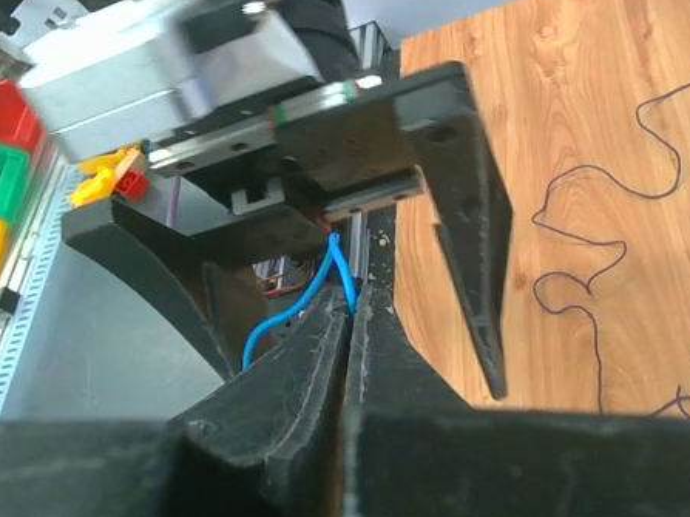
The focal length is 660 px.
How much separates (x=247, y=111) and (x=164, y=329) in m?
0.556

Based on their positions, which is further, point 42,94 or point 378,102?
point 378,102

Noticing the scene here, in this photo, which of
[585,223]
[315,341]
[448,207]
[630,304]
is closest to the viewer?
[315,341]

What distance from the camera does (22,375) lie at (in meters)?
0.808

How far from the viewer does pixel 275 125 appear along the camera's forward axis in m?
0.199

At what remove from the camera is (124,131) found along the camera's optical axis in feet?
0.519

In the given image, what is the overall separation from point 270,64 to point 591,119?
0.469m

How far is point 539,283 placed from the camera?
534mm

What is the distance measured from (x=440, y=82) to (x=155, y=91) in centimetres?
7.8

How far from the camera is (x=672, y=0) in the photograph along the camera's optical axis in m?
0.601

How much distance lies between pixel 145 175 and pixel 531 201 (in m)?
0.528

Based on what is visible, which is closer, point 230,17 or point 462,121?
point 230,17

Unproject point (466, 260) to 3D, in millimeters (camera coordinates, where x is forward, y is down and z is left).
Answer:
(221, 0, -41)

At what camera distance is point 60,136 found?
0.524 ft

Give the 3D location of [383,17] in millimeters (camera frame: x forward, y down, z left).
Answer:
(801, -297, -48)

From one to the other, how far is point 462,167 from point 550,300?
35.4cm

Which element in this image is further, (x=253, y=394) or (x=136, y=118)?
(x=136, y=118)

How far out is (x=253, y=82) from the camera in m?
0.193

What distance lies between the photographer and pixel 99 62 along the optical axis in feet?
0.488

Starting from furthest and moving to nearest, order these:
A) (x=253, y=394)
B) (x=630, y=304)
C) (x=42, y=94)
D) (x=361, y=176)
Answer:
1. (x=630, y=304)
2. (x=361, y=176)
3. (x=42, y=94)
4. (x=253, y=394)

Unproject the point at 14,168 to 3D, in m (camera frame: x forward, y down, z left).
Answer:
(1.019, -0.137, 0.501)

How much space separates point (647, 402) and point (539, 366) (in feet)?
0.265

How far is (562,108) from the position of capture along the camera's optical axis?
0.605m
